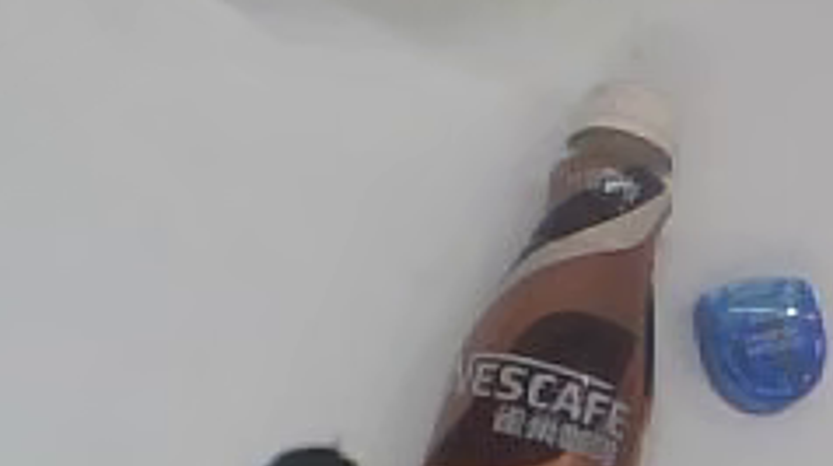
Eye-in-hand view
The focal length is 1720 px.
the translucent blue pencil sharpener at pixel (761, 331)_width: 4 cm.
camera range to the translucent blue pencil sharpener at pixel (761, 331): 51 cm.
